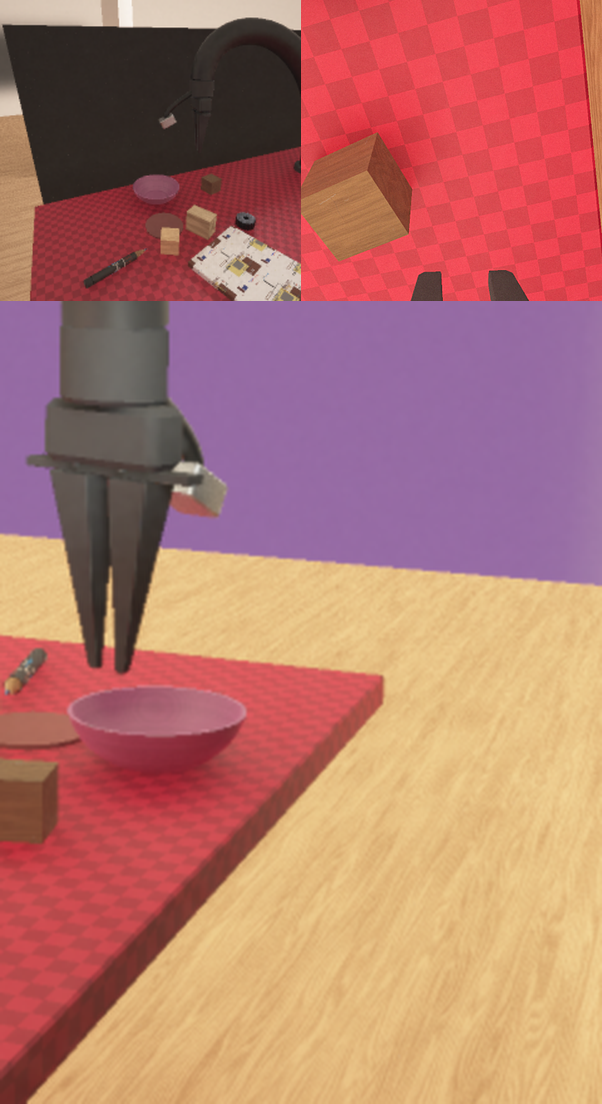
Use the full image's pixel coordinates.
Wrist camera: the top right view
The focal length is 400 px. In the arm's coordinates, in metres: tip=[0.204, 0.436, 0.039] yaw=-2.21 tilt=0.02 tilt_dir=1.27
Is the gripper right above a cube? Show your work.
Cube: pixel (356, 198)
Spot straight below the gripper: (450, 128)
Gap right in the picture ≈ -0.045 m
Gap up in the picture ≈ -0.017 m
Picture right, in the arm's axes = (cos(yaw), sin(yaw)) = (cos(-2.21), sin(-2.21)) = (-0.597, -0.803)
Picture up, in the arm's axes = (-sin(yaw), cos(yaw)) = (0.803, -0.597)
Move = gap right × picture right + gap up × picture up = -0.045 × (-0.597, -0.803) + (-0.017) × (0.803, -0.597) = (0.013, 0.046) m
New position = tip + move = (0.204, 0.436) + (0.013, 0.046) = (0.217, 0.482) m
Length of the move = √(0.013² + 0.046²) = 0.048 m
Lined up (within 0.02 m)? 0.048 ≥ 0.02, so no
